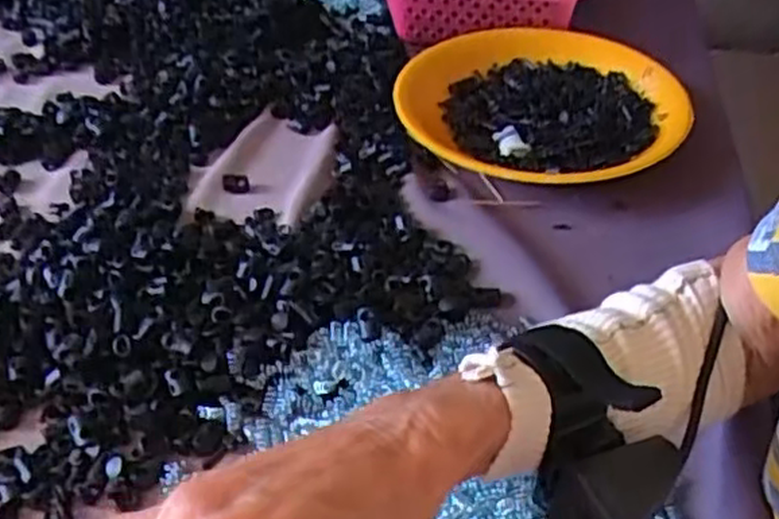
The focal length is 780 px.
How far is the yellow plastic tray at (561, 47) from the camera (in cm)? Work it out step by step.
Edge pixels: (394, 107), (693, 107)
Physical size ≈ 25.9 cm
Size in pixels = 693 - 394 = 299 px
Distance = focal length · physical size / size in pixels = 780 · 25.9 / 299 = 67.6 cm
